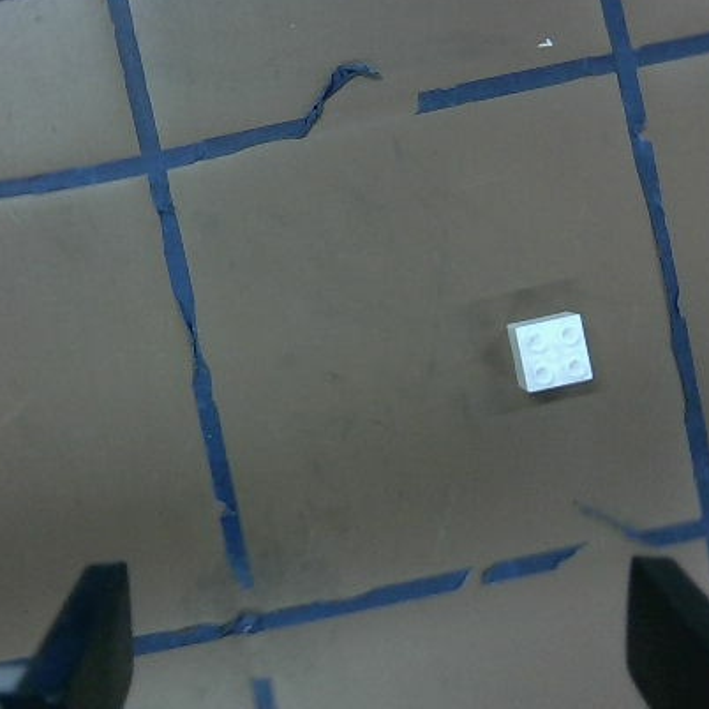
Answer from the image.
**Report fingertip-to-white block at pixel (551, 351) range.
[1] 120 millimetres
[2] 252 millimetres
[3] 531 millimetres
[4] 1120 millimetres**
2

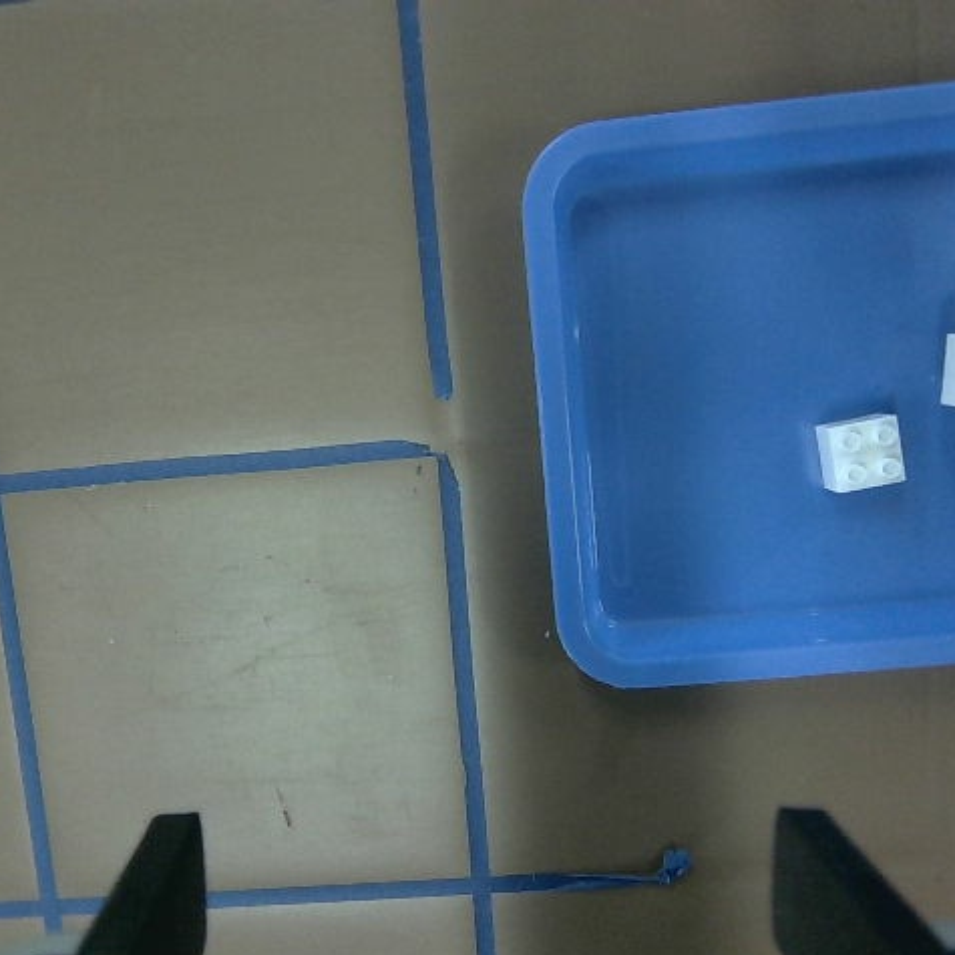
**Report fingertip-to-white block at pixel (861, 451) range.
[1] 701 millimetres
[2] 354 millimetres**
2

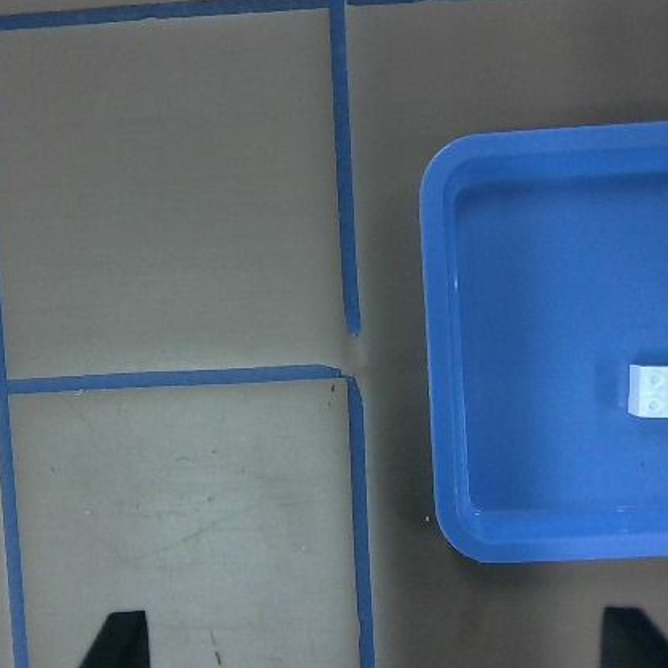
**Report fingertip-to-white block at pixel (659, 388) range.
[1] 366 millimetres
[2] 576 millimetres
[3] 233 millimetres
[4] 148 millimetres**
1

